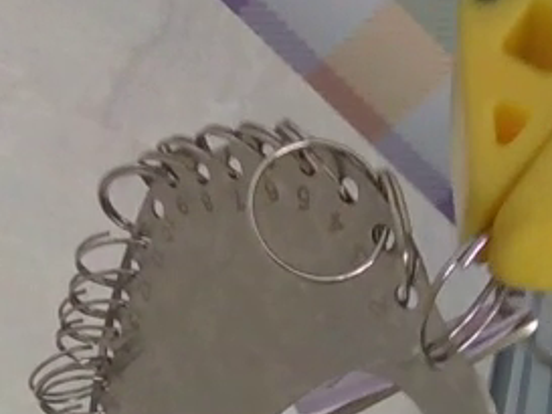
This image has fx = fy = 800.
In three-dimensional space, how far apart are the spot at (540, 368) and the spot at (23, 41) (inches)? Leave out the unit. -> 18.8
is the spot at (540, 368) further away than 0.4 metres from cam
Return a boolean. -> True
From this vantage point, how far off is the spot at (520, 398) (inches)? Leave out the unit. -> 24.8
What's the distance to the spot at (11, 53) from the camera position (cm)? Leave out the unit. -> 47.7
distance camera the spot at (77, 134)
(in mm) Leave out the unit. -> 478
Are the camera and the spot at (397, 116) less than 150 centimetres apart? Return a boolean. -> True
